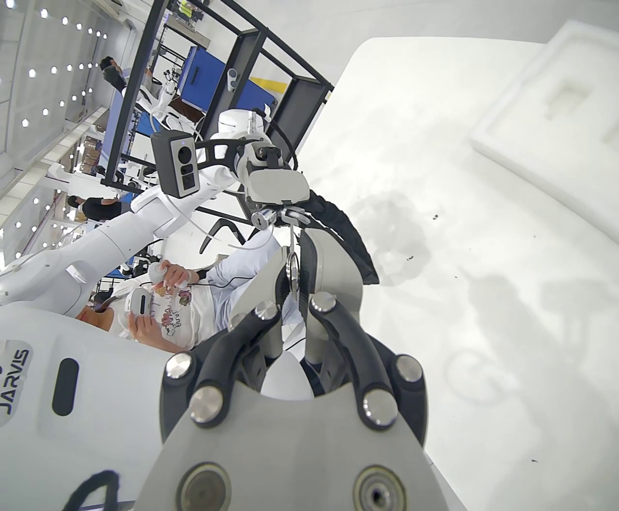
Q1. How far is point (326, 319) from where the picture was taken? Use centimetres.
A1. 8.0

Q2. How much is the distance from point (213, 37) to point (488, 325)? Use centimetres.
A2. 540.1

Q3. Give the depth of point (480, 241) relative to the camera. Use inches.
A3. 13.4

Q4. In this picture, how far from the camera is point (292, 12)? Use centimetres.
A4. 219.9

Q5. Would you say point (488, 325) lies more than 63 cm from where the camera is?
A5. no

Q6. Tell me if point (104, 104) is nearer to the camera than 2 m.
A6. no

